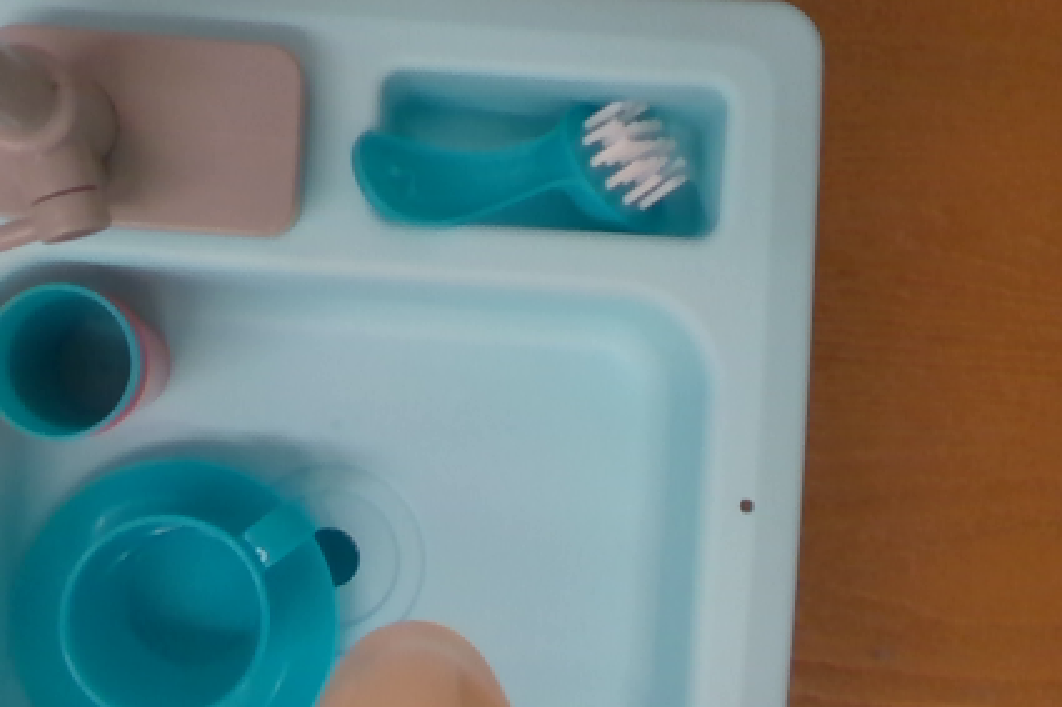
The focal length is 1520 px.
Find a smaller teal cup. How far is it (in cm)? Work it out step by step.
Position in the image: (176, 613)
Edges: (13, 624), (336, 624)
Size in the image = 336 − 13 = 323 px
Real size ≈ 9.7 cm
Distance = focal length × real size / size in the image = 1520 × 9.7 / 323 = 45.6 cm
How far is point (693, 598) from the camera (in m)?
0.410
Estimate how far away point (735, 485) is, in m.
0.405
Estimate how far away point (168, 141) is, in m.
0.391
